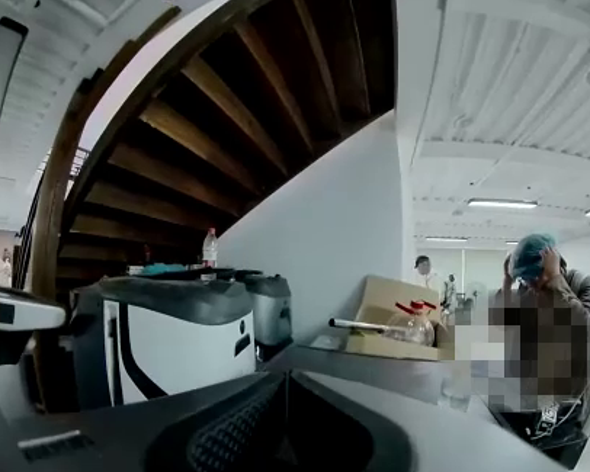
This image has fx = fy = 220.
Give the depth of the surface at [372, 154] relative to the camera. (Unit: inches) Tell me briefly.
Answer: From the viewpoint of this photo, the surface at [372, 154] is 68.2in away.
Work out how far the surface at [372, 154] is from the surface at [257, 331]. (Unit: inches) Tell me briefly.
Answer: The straight-line distance between the surface at [372, 154] and the surface at [257, 331] is 62.7in.
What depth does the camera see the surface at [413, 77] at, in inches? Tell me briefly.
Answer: The distance between the lens and the surface at [413, 77] is 47.0in.
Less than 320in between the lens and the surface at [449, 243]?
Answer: Yes
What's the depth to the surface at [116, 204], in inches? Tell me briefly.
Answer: The camera sees the surface at [116, 204] at a depth of 43.0in.
